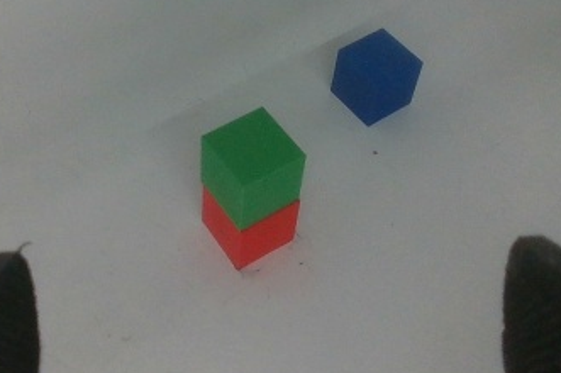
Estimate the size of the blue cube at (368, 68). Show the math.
Actual size ≈ 7.1 cm
Edges: (346, 46), (406, 106)
Size in the image = √((406 - 346)² + (106 - 46)²) = 85 px
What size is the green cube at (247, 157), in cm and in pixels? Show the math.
Actual size ≈ 6.6 cm
Edges: (228, 123), (276, 209)
Size in the image = √((276 - 228)² + (209 - 123)²) = 98 px
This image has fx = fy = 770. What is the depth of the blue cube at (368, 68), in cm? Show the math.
Depth = focal length · actual size / size in the image = 770 · 7.1 / 85 = 64.3 cm
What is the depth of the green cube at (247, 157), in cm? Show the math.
Depth = focal length · actual size / size in the image = 770 · 6.6 / 98 = 51.9 cm
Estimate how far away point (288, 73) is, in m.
0.67
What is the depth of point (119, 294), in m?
0.53
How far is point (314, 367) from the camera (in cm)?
50.1
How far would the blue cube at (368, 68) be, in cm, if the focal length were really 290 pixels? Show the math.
Depth = focal length · actual size / size in the image = 290 · 7.1 / 85 = 24.2 cm
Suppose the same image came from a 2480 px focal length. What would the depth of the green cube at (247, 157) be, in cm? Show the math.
Depth = focal length · actual size / size in the image = 2480 · 6.6 / 98 = 167.0 cm
